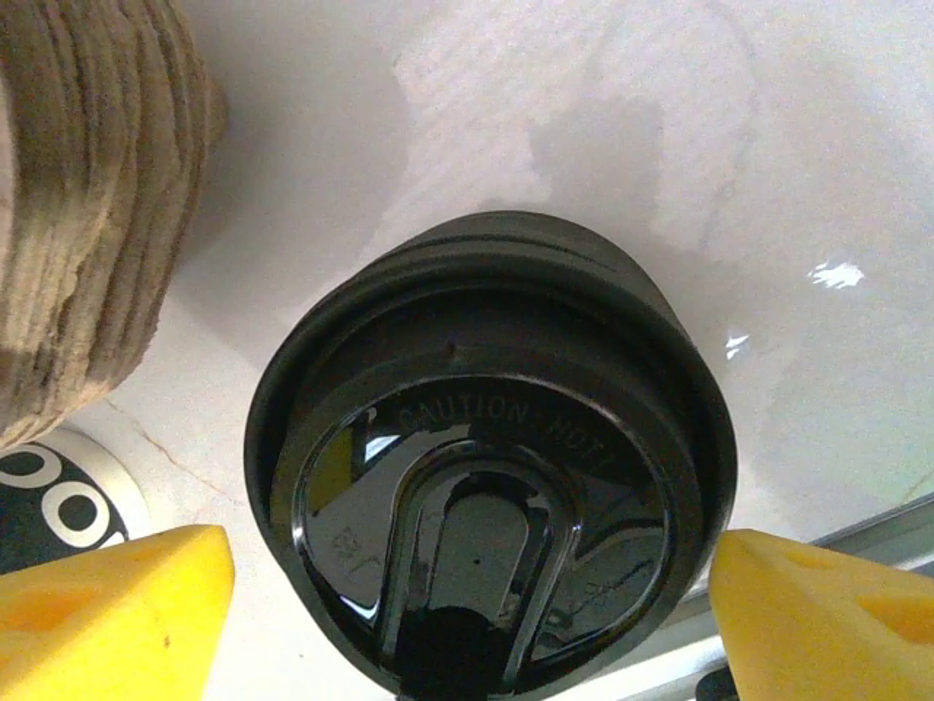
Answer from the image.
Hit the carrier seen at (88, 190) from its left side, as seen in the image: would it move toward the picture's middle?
Yes.
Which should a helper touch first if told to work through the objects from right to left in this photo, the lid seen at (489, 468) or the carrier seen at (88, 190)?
The lid.
